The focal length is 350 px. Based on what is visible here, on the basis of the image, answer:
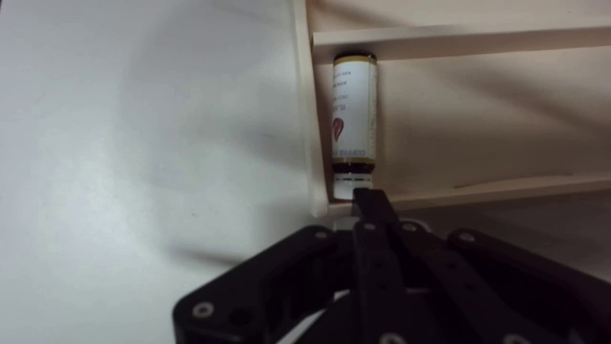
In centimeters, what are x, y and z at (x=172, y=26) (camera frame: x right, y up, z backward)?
(-7.7, 8.3, -19.7)

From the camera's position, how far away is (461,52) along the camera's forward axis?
0.696ft

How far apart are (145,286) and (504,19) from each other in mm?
263

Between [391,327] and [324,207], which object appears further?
[324,207]

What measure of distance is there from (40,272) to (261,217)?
12.1cm

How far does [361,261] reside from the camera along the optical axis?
0.099 metres

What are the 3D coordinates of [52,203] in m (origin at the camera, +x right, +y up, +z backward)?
(-0.138, -0.016, -0.189)

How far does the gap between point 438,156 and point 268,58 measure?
117 millimetres

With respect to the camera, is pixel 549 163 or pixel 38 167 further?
pixel 549 163

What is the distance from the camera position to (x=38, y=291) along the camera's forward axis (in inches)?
7.38

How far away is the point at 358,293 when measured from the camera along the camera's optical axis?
0.293 ft

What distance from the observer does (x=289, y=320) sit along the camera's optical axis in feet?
0.357

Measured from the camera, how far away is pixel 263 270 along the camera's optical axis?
0.100 metres

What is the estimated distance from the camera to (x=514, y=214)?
0.218 metres

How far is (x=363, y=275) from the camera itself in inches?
3.64

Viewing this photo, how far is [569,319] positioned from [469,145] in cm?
13.5

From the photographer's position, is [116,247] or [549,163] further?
[549,163]

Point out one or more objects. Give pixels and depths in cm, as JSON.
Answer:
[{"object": "cap", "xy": [345, 187], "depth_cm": 19.0}, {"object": "divider", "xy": [458, 40], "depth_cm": 20.3}, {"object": "white label", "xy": [359, 95], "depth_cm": 19.1}]
